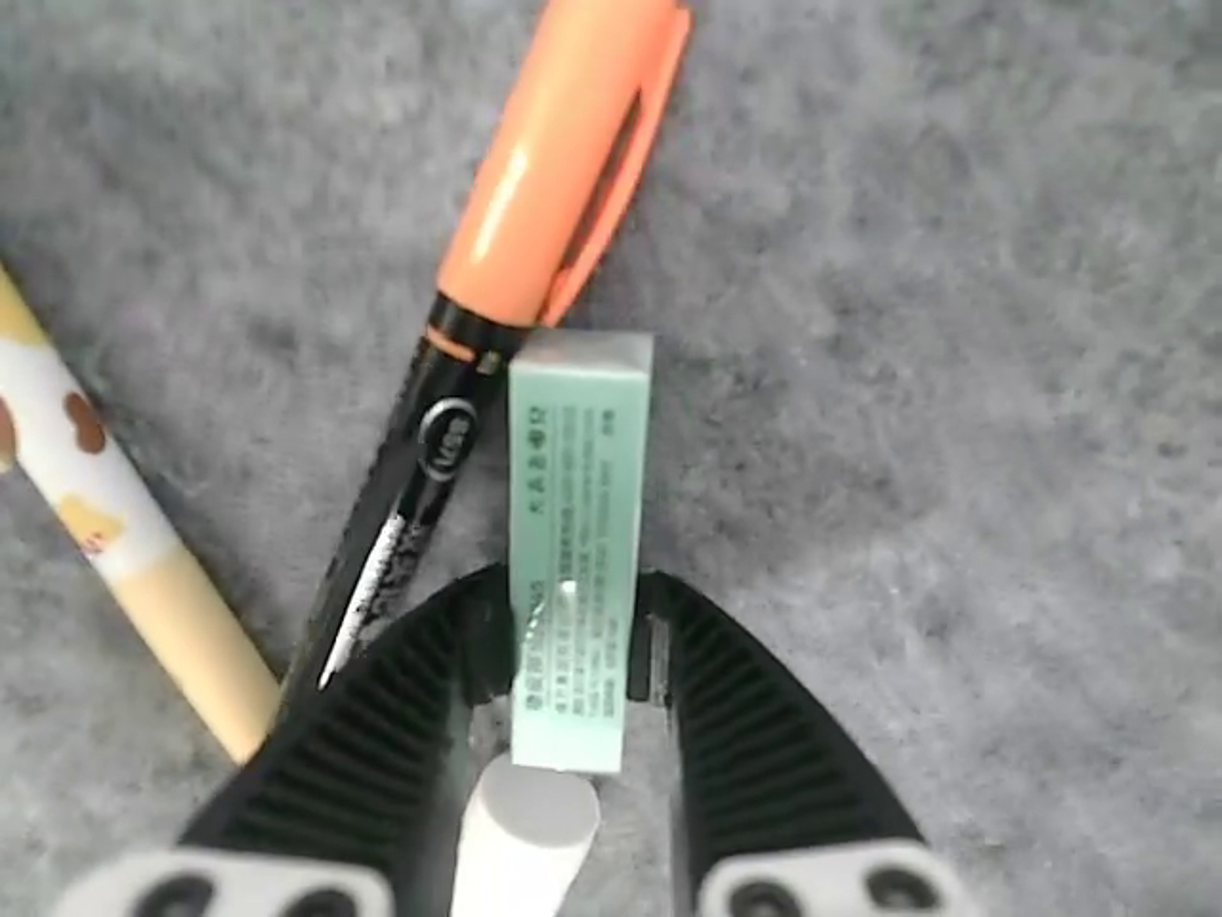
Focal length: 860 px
the green-sleeved eraser at column 575, row 480 grasp width = 1.7 centimeters
est. distance the orange-capped black highlighter at column 564, row 144 to the yellow patterned pen at column 115, row 554 = 8.5 centimeters
object length the green-sleeved eraser at column 575, row 480 = 6.1 centimeters
camera range to the orange-capped black highlighter at column 564, row 144 = 9.6 centimeters
